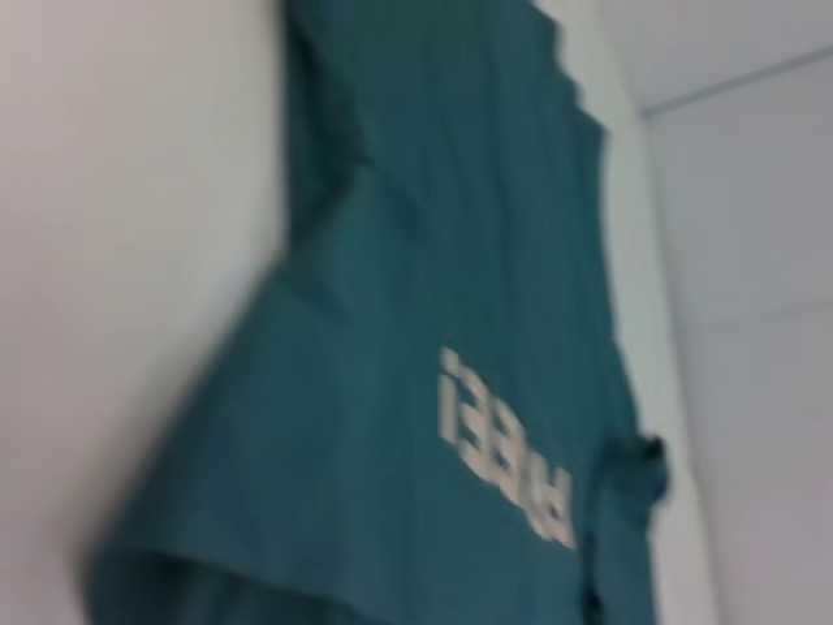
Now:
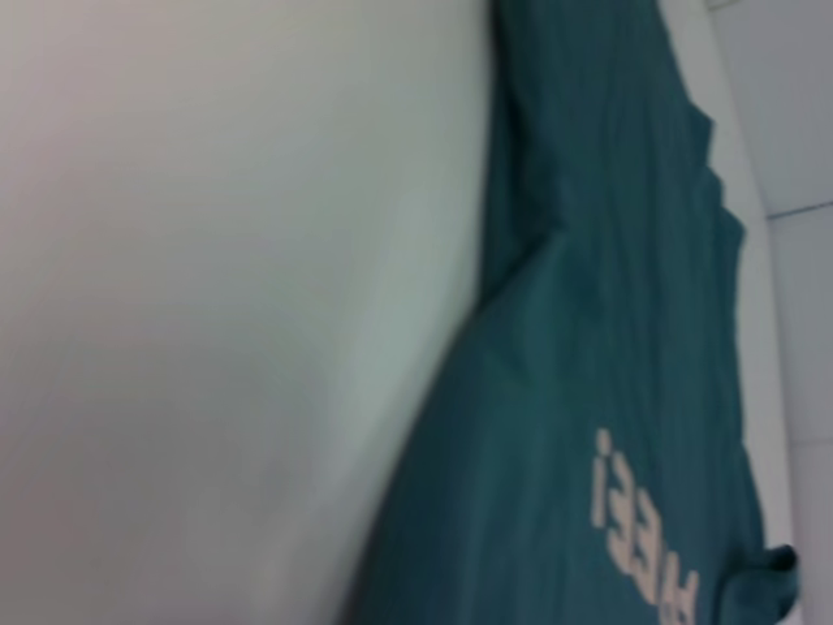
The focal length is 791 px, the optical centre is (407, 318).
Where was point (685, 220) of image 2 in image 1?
[536, 132]
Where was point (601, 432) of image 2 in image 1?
[447, 351]
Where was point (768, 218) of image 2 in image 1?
[641, 113]
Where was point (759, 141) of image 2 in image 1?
[620, 42]
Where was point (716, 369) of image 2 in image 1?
[581, 273]
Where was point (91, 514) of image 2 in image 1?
out of view
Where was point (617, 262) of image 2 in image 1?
[455, 184]
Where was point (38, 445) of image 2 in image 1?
out of view
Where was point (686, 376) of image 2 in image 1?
[546, 286]
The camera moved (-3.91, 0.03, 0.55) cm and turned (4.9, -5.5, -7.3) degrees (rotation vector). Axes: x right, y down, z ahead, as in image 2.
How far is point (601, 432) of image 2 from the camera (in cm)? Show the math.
Same point in image 1: (447, 351)
Lens distortion: small
With the camera's turn undone = (447, 351) rotated by (-4.9, 5.5, 7.3) degrees = (515, 429)
Parallax in x = 515 - 601 = -86 px
Pixels from centre = 515 - 407 = 108 px
Depth = (focal length · move right - pixels from centre · move ahead) / parallax = (791 · (-3.91) - 108 · 0.55) / (-86) = (-3092.81 - 59.4) / (-86) = -3152.21 / (-86) = 36.7 cm
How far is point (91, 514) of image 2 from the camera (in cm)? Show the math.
Same point in image 1: out of view, so can't triangulate
Depth ≈ 13.1 cm
